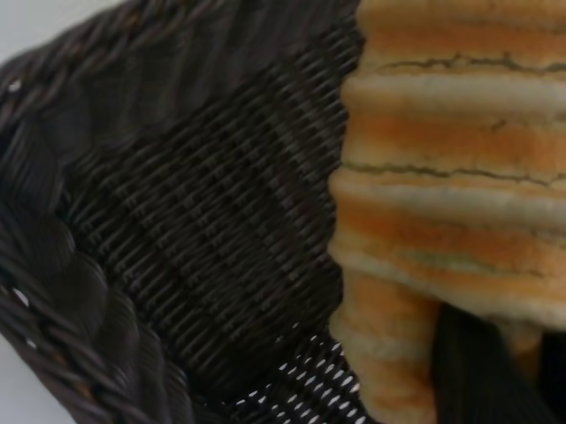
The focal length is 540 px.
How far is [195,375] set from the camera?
27.7cm

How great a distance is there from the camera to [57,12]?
0.851 feet

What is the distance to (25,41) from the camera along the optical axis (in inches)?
9.94

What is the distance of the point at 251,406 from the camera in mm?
289
